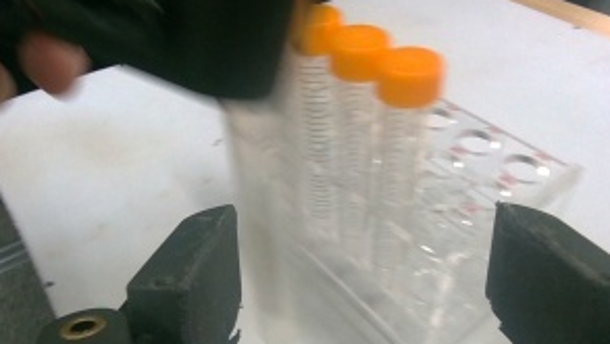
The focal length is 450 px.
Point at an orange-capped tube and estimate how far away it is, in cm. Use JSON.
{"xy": [359, 42], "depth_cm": 14.5}
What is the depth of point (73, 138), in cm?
32.0
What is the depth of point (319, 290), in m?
0.230
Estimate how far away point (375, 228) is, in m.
0.182
